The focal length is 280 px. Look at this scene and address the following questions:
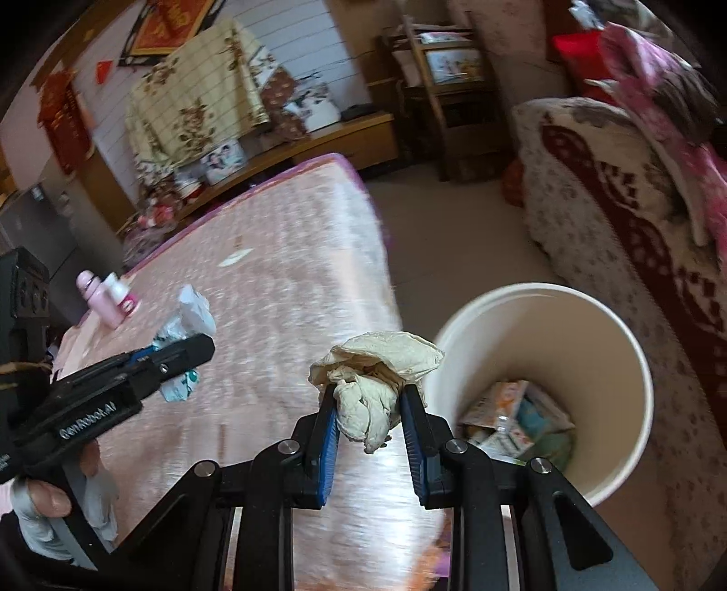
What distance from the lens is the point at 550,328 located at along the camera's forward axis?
322 mm

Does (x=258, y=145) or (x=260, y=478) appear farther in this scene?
(x=258, y=145)

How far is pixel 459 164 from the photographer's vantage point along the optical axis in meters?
1.120

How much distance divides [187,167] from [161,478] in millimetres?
1769

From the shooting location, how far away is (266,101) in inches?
40.06

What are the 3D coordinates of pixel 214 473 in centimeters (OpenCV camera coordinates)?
(-4.2, 4.2, 6.1)

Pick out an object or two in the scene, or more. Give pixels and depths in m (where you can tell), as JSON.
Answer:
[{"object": "wadded beige tissue", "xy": [375, 378], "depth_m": 0.106}, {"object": "pink bottle", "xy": [98, 303]}, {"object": "white bin", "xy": [614, 378]}]

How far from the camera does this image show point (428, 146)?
1.291m

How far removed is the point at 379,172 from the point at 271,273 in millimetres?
1455

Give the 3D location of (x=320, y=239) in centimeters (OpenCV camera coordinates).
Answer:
(-6.0, -10.9, 35.6)

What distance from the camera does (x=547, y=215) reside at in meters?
0.633

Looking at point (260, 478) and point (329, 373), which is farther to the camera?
point (329, 373)

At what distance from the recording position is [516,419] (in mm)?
363

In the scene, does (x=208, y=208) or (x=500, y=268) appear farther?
(x=208, y=208)

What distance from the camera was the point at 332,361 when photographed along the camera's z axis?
0.112 meters

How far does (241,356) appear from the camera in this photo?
26.4cm

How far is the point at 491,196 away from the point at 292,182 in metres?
0.915

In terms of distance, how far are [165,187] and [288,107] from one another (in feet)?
2.803
